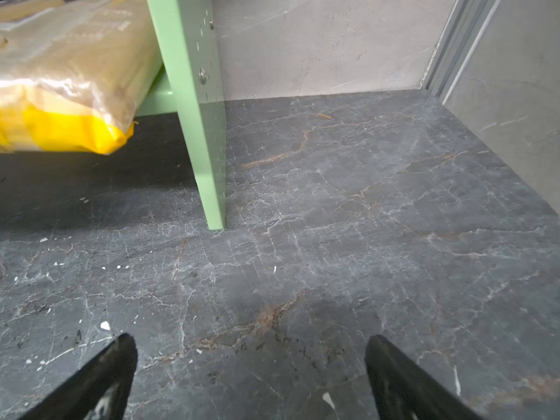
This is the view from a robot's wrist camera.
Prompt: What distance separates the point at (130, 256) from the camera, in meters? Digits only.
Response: 0.20

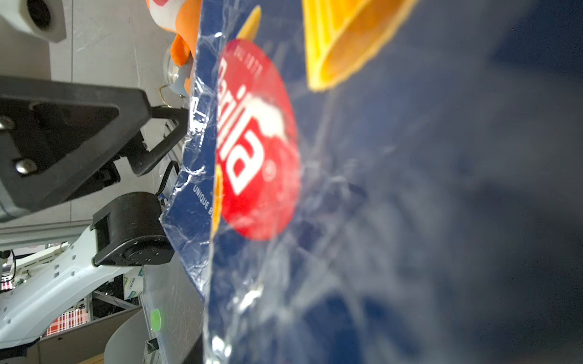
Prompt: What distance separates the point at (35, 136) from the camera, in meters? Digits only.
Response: 0.12

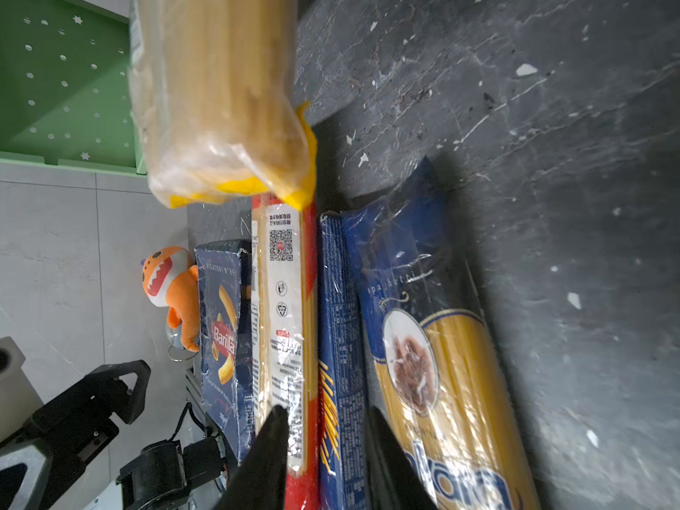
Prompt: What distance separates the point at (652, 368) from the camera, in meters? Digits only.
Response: 0.12

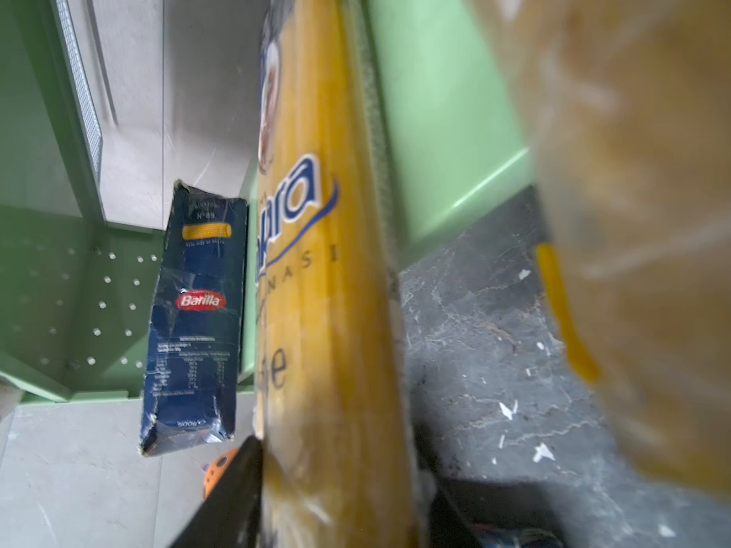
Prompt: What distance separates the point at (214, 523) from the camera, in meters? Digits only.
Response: 0.06

